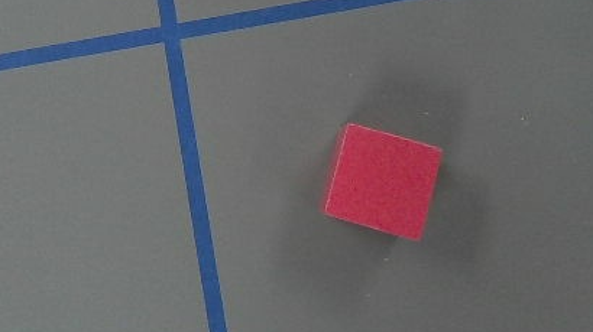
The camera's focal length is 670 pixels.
The red block is approximately five centimetres in width.
The range from the camera to the red block is thirty-five centimetres.
